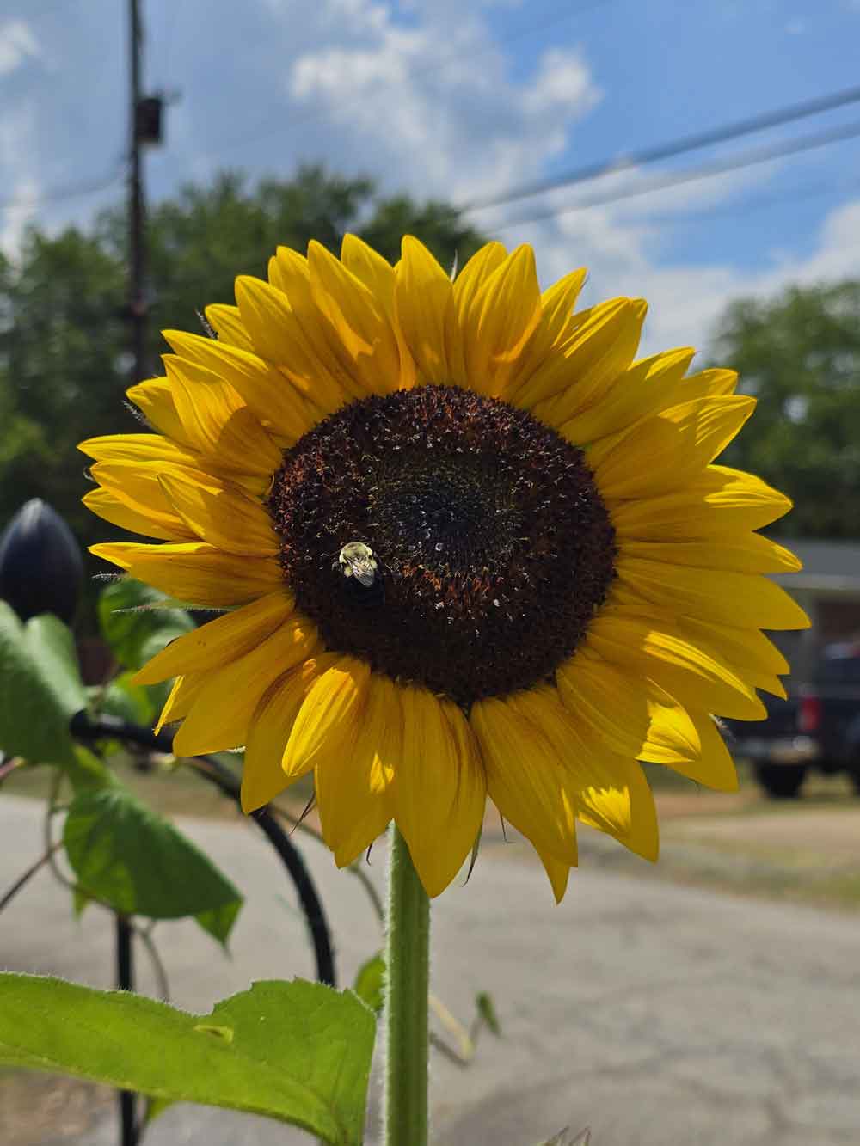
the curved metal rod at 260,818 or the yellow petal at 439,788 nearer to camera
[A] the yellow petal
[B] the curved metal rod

[A] the yellow petal

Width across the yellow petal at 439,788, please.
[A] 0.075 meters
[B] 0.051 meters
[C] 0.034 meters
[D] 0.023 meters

[D] 0.023 meters

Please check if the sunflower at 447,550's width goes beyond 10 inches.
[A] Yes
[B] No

[B] No

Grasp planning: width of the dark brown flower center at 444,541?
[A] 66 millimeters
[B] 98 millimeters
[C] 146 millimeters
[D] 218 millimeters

[B] 98 millimeters

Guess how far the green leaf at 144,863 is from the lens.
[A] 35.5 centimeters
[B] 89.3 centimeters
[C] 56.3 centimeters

[C] 56.3 centimeters

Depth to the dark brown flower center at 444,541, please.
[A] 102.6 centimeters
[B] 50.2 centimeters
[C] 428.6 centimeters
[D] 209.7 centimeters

[B] 50.2 centimeters

